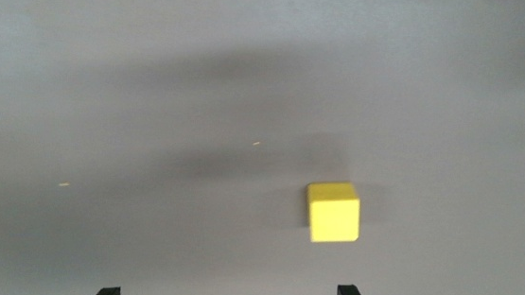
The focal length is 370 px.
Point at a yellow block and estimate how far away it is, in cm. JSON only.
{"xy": [334, 204], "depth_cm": 38.9}
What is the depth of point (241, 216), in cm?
45.5
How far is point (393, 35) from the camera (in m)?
0.369
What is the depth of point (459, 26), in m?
0.362
